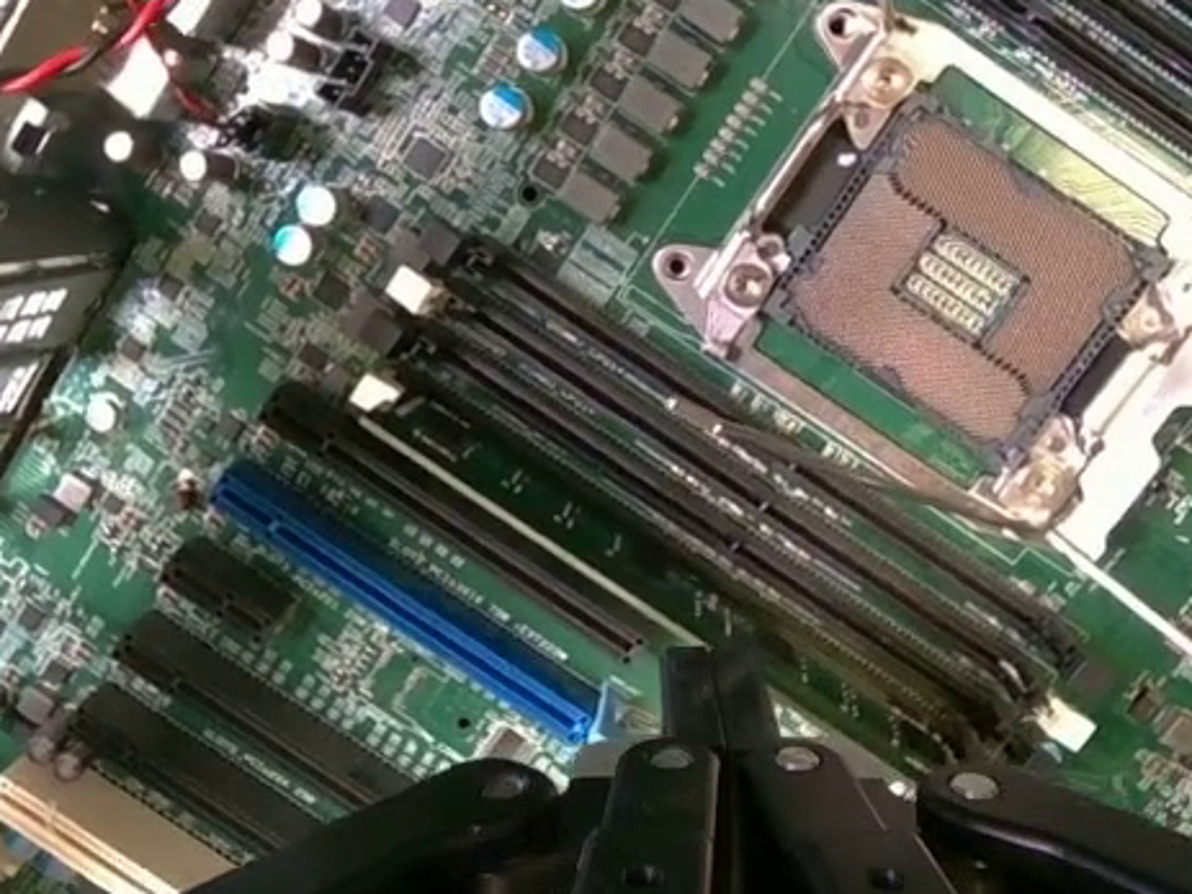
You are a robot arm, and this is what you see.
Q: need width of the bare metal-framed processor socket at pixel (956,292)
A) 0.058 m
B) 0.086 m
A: B
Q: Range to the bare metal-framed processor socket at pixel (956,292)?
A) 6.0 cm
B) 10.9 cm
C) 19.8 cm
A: C
